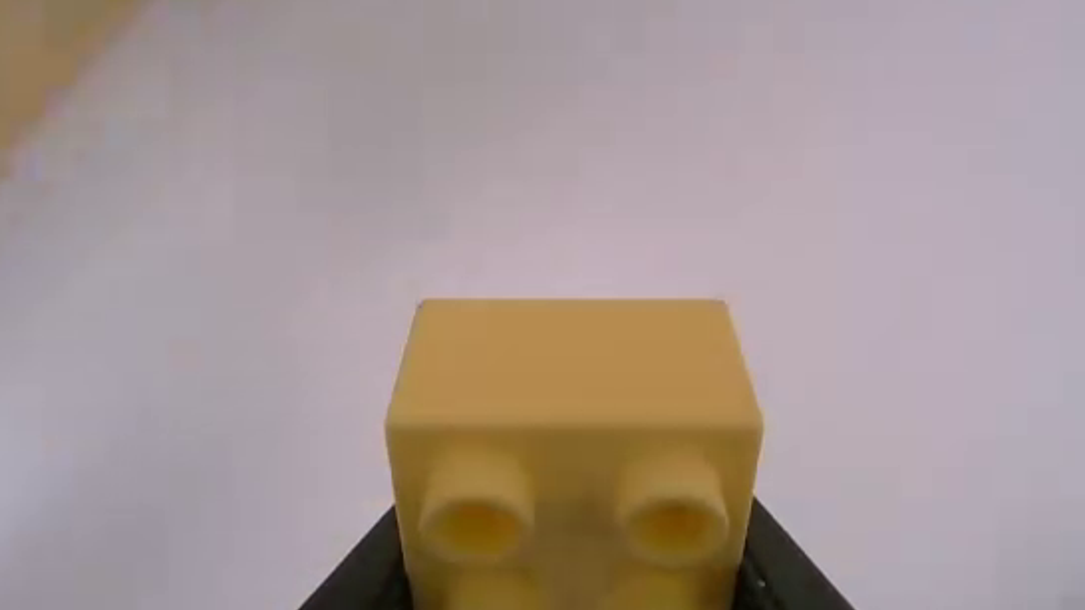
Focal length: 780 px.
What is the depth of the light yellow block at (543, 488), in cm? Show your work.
Physical size ≈ 3.1 cm
Edges: (396, 488), (752, 488)
Size in the image = 752 - 396 = 356 px
Depth = focal length * physical size / size in the image = 780 * 3.1 / 356 = 6.8 cm
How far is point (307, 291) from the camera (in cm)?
23.1
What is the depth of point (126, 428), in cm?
22.6
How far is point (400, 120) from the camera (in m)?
0.23
